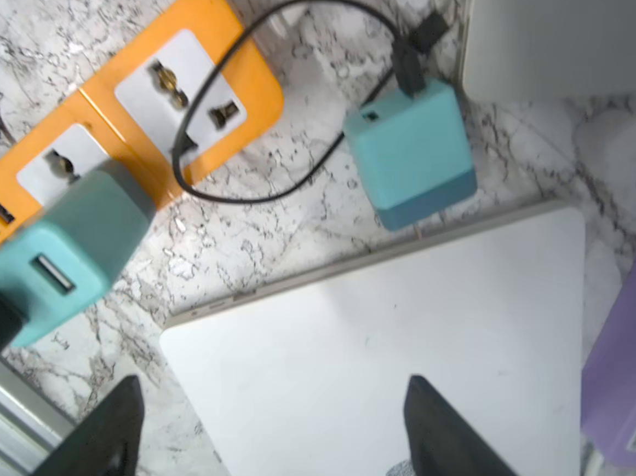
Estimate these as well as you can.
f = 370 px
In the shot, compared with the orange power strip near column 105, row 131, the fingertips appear lower.
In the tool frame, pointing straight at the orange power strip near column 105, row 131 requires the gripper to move up.
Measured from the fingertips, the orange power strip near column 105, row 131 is 10.0 centimetres away.
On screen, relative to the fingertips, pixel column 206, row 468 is lower.
